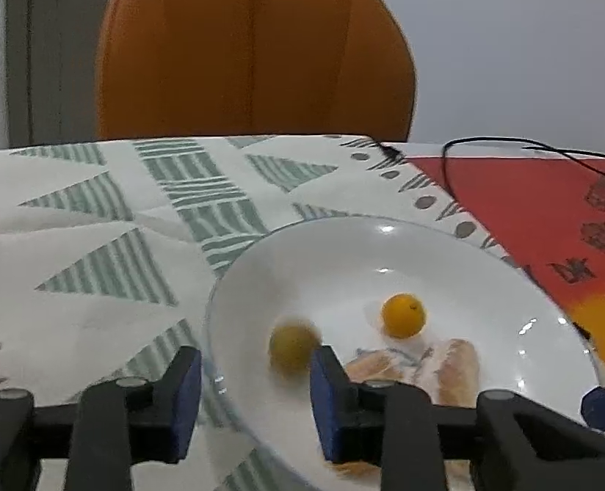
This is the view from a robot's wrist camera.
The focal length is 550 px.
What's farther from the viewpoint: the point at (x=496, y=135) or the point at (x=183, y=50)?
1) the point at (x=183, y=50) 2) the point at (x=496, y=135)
2) the point at (x=496, y=135)

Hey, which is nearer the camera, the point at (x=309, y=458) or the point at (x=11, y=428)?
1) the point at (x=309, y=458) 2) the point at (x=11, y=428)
2) the point at (x=11, y=428)

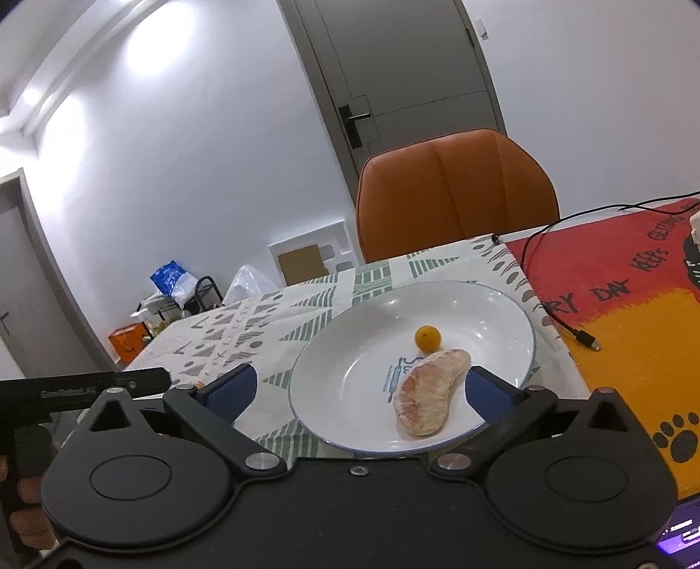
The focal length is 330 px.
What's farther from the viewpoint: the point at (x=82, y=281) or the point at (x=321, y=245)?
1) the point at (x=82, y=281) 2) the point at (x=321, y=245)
1) the point at (x=82, y=281)

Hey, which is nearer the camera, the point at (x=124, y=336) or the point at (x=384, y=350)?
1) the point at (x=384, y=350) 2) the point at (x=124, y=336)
1) the point at (x=384, y=350)

